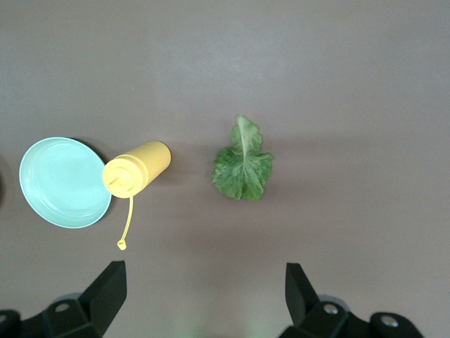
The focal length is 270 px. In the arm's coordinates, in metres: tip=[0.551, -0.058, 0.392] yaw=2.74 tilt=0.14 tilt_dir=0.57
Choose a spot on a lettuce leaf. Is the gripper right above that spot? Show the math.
Lettuce leaf: pixel (242, 170)
Where the gripper would land: (234, 156)
Offset right in the image ≈ 0.018 m
Offset up in the image ≈ -0.028 m
Image right, in the arm's axes = (cos(yaw), sin(yaw)) = (cos(2.74), sin(2.74)) = (-0.920, 0.391)
Image up, in the arm's axes = (-sin(yaw), cos(yaw)) = (-0.391, -0.920)
Move = offset right · image right + offset up · image up = 0.018 · (-0.920, 0.391) + (-0.028) · (-0.391, -0.920) = (-0.006, 0.033) m
Goal = tip + move = (0.551, -0.058) + (-0.006, 0.033) = (0.545, -0.025) m
Length of the move = √((-0.006)² + 0.033²) = 0.034 m
Lined up (within 0.02 m)? 0.034 ≥ 0.02, so no
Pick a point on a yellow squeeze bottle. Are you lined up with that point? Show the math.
Yellow squeeze bottle: pixel (129, 172)
Where the gripper would land: (234, 156)
Offset right in the image ≈ -0.146 m
Offset up in the image ≈ 0.004 m
Image right, in the arm's axes = (cos(yaw), sin(yaw)) = (cos(2.74), sin(2.74)) = (-0.920, 0.391)
Image up, in the arm's axes = (-sin(yaw), cos(yaw)) = (-0.391, -0.920)
Move = offset right · image right + offset up · image up = -0.146 · (-0.920, 0.391) + 0.004 · (-0.391, -0.920) = (0.133, -0.061) m
Goal = tip + move = (0.551, -0.058) + (0.133, -0.061) = (0.684, -0.119) m
Length of the move = √(0.133² + (-0.061)²) = 0.146 m
Lined up (within 0.02 m)? 0.146 ≥ 0.02, so no
